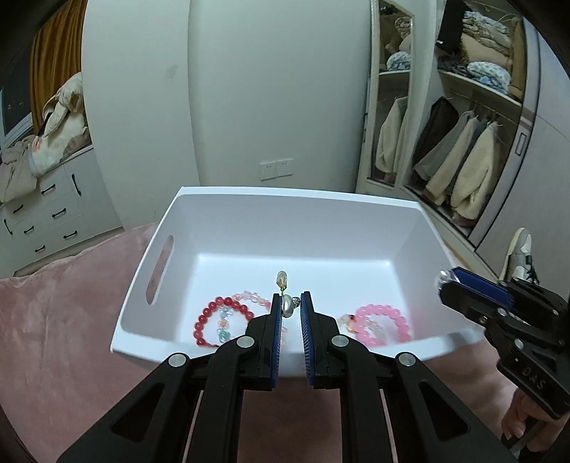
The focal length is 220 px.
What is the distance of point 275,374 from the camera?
0.069m

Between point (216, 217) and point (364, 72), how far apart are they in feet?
3.659

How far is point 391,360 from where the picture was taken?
0.070m

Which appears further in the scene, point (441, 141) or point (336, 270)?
point (441, 141)

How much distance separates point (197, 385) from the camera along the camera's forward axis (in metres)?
0.063

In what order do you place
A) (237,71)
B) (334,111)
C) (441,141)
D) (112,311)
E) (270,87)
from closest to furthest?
(112,311), (237,71), (270,87), (334,111), (441,141)

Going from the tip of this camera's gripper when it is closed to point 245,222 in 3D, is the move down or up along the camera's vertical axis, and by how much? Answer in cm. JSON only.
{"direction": "up", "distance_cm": 6.1}

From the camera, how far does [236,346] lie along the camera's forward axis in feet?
0.248

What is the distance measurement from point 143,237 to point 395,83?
6.580 feet

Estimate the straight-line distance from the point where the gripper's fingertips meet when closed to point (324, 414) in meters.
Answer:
0.123

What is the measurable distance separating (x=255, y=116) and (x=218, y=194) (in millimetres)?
783

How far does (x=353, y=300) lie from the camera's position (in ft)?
0.824

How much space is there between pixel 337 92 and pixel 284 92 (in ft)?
0.917

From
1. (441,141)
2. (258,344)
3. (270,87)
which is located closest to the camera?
(258,344)

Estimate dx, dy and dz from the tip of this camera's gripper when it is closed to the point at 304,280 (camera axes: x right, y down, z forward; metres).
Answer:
(0.021, 0.008, 0.137)

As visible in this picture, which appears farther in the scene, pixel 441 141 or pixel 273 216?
pixel 441 141

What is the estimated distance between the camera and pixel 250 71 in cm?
65.7

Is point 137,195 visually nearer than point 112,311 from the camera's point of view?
No

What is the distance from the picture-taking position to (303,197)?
0.224 m

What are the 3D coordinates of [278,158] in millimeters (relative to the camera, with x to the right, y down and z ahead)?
(-44, -428, 1013)

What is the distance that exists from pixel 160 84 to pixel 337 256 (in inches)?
28.70

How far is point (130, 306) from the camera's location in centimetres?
12.8

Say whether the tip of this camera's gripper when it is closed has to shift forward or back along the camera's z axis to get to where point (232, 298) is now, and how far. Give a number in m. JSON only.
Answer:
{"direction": "forward", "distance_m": 0.109}

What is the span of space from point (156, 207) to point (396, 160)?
1.598 metres

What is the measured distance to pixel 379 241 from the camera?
265mm

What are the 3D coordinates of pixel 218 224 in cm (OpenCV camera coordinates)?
(-8.0, -2.5, 24.7)

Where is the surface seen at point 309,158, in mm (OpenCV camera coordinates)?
(118, -458, 1085)
